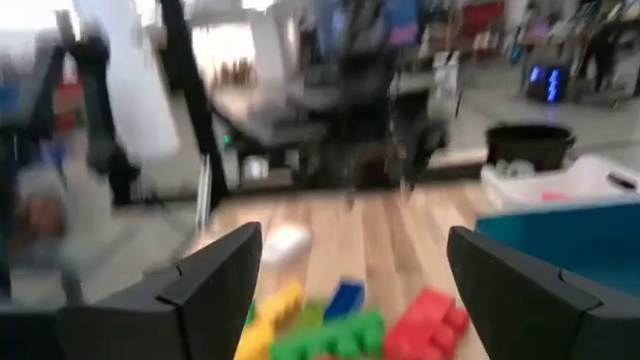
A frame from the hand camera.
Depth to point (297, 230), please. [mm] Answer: 587 millimetres
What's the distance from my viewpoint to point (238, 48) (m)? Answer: 4.244 metres
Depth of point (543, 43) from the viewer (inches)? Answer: 174.8 inches
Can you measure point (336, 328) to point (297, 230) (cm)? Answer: 24.4 centimetres
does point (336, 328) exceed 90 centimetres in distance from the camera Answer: No
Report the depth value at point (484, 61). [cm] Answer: 475.7 centimetres
